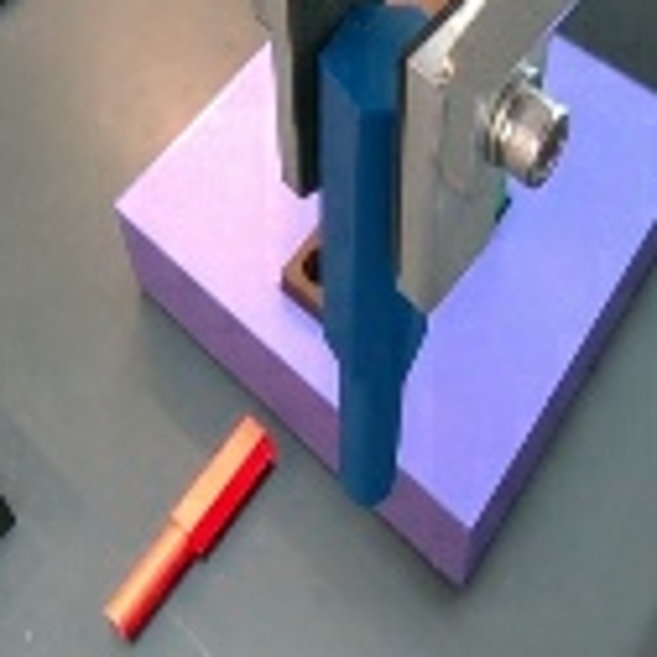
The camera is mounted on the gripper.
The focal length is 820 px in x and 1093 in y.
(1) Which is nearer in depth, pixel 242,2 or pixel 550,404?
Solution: Pixel 550,404.
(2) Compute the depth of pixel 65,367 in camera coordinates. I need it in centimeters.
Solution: ~45.9 cm.
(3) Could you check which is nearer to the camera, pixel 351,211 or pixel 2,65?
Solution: Pixel 351,211.
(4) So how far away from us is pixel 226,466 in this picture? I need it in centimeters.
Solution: ~40.1 cm.
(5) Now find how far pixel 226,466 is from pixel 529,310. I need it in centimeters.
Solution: ~15.8 cm.
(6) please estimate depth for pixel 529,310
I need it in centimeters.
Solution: ~39.4 cm.
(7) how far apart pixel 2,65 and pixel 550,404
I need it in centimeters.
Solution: ~42.0 cm.
